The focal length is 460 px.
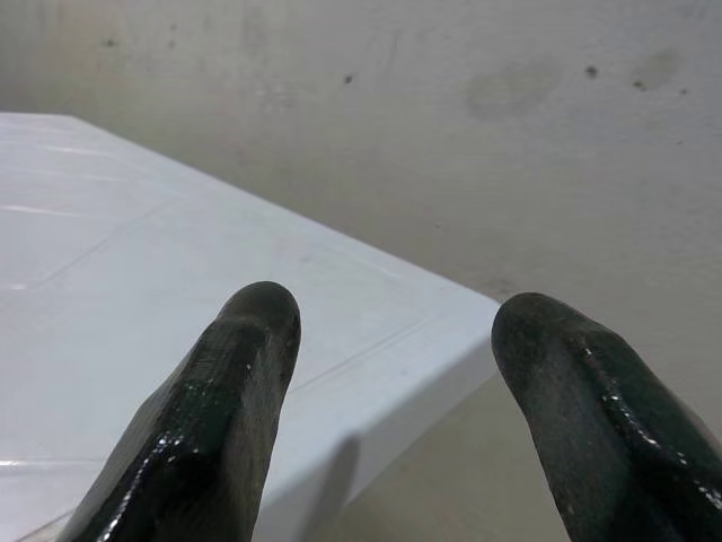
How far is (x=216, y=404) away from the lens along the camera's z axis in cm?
6.0

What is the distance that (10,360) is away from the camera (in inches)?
7.91

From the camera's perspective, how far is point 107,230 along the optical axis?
343mm

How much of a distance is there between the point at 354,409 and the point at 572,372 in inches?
5.81

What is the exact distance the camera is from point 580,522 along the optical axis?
0.230ft

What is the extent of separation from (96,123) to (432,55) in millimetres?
749

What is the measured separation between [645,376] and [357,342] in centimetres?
19.6

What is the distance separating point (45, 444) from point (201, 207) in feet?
0.929

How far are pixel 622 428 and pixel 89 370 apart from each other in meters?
0.214

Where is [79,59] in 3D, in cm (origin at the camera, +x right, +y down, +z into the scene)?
(-54.9, -40.5, 87.9)

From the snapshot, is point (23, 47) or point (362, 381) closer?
point (362, 381)

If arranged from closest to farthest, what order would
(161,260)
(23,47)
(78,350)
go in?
(78,350) → (161,260) → (23,47)

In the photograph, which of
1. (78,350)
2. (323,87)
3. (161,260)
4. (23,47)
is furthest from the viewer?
(23,47)

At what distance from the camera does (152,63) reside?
81.8cm

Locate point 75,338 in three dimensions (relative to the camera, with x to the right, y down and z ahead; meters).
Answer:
(-0.141, 0.033, 0.223)

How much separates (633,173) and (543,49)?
123mm

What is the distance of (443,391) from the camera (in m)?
0.256

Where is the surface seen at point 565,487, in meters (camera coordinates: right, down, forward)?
(0.033, 0.035, 0.075)

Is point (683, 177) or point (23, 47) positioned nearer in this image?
point (683, 177)

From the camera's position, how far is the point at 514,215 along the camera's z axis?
1.356 feet

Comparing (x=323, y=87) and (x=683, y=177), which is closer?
(x=683, y=177)

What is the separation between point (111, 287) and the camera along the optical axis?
0.886 feet

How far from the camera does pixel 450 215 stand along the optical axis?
0.454 metres
